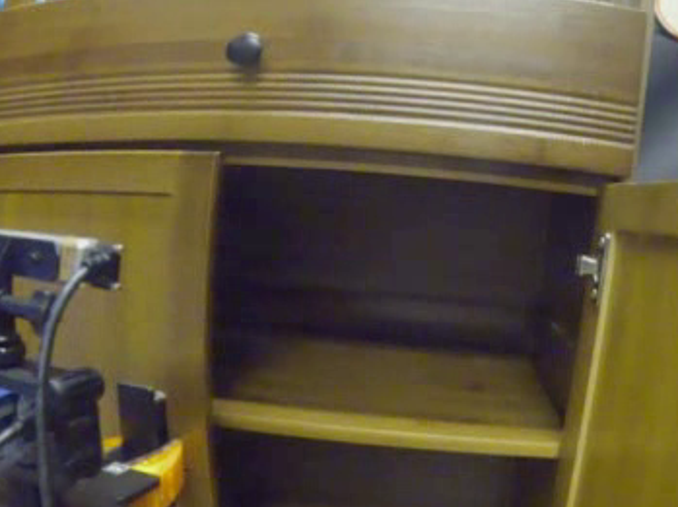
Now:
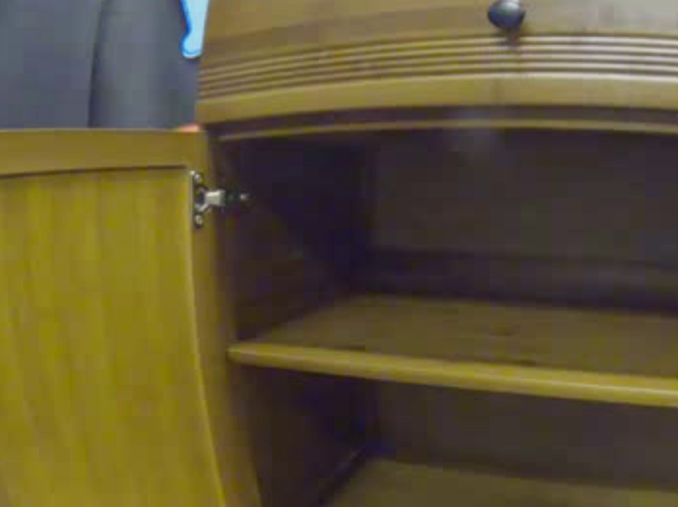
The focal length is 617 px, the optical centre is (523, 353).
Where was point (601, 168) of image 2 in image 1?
[357, 199]
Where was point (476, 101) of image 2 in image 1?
[208, 137]
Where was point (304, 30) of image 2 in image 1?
[65, 57]
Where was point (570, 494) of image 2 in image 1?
out of view
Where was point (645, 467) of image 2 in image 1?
[401, 497]
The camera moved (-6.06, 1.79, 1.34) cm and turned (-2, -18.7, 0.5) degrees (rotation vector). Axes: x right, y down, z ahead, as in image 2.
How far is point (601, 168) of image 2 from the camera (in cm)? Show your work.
Match in image 1: (357, 199)
Lens distortion: too large to triangulate
Depth ≈ 71.7 cm
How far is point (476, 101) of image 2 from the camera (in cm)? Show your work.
Match in image 1: (208, 137)
Lens distortion: too large to triangulate
Depth ≈ 39.6 cm
